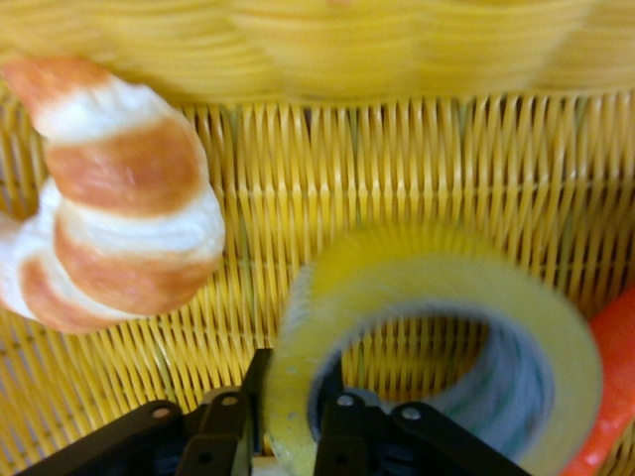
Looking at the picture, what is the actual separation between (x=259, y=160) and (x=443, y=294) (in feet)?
0.287

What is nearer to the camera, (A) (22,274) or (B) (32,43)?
(B) (32,43)

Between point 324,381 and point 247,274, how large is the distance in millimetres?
65

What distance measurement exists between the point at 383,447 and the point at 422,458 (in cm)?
1.1

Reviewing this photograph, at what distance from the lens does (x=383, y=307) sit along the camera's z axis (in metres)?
0.114

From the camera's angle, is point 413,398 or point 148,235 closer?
point 148,235

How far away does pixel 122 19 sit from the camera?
0.099 metres

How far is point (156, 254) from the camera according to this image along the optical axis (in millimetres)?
118

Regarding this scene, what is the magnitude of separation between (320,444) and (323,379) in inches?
1.22

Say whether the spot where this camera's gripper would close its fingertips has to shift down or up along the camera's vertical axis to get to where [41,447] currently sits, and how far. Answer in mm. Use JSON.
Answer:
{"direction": "down", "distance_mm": 28}

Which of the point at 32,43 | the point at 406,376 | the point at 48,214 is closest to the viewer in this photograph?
the point at 32,43

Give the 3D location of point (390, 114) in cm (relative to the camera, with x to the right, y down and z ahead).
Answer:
(2.6, -4.8, 14.5)

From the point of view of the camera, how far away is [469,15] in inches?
3.89

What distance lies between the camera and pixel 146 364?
18.7cm

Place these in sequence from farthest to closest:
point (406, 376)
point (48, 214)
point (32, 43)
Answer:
point (406, 376) → point (48, 214) → point (32, 43)

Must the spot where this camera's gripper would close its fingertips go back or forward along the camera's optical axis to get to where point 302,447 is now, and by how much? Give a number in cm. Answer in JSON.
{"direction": "back", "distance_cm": 3.5}

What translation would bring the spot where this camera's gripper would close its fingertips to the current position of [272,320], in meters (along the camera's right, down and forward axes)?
(-0.012, -0.026, 0.012)

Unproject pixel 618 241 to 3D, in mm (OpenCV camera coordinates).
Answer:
(121, 0, 155)

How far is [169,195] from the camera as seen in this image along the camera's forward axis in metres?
0.116

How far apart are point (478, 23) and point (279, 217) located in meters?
0.097

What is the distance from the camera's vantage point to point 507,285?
110 mm

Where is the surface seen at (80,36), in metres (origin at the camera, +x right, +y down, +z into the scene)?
(-0.066, -0.057, 0.105)

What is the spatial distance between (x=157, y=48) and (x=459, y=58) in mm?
90

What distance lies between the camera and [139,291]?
12.0 cm

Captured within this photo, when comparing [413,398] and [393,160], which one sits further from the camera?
[413,398]

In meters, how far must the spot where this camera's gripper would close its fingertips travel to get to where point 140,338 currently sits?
0.079

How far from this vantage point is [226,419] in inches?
4.24
